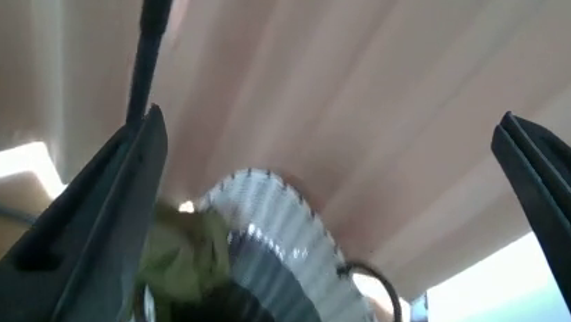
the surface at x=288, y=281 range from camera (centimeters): 80.4
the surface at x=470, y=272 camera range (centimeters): 112.8
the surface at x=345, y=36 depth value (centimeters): 72.7
